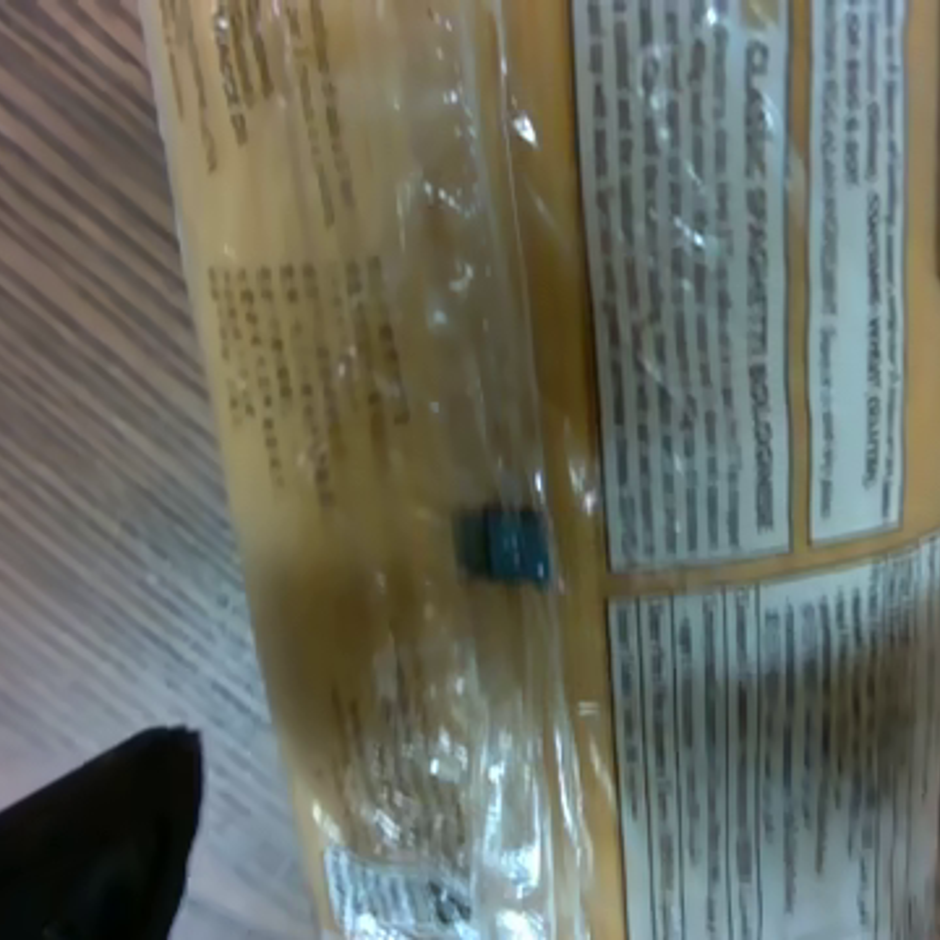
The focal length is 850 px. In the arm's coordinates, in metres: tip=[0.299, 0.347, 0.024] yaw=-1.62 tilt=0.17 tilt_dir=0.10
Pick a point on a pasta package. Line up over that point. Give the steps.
Pasta package: pixel (570, 231)
Going straight down, the gripper lands at: (575, 777)
Gap right in the picture ≈ 0.000 m
Gap up in the picture ≈ 0.058 m
Picture right, in the arm's axes = (cos(yaw), sin(yaw)) = (cos(-1.62), sin(-1.62)) = (-0.049, -0.999)
Picture up, in the arm's axes = (-sin(yaw), cos(yaw)) = (0.999, -0.049)
Move = gap right * picture right + gap up * picture up = 0.000 * (-0.049, -0.999) + 0.058 * (0.999, -0.049) = (0.058, -0.003) m
Goal = tip + move = (0.299, 0.347) + (0.058, -0.003) = (0.357, 0.344) m
Distance to move = sqrt(0.058^2 + (-0.003)^2) = 0.058 m
Lined up before the move (within 0.02 m)? 0.058 >= 0.02, so no
